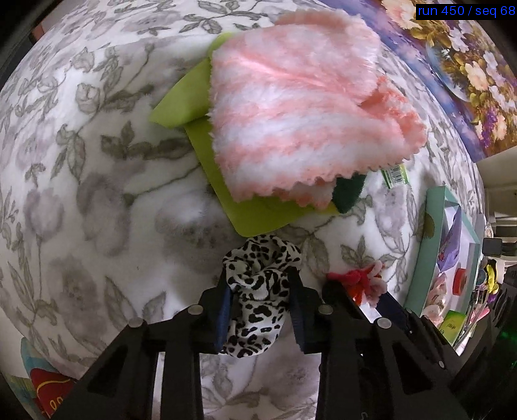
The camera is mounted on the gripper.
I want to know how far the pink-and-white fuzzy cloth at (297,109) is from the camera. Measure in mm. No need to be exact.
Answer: 76 mm.
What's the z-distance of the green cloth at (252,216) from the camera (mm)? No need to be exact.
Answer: 129 mm.
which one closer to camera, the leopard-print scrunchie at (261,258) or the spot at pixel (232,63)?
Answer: The spot at pixel (232,63).
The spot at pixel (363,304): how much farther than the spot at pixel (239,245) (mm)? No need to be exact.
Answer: 26 mm.
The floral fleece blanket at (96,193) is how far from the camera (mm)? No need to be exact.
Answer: 106 mm.
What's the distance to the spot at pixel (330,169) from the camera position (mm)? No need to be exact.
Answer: 80 mm.
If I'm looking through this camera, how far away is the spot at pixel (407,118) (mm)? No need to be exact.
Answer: 79 mm.
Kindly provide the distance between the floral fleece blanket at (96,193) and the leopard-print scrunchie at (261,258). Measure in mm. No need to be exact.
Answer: 125 mm.
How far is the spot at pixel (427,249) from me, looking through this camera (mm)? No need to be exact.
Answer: 168 mm.
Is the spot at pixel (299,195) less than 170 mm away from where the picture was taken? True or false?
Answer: True.
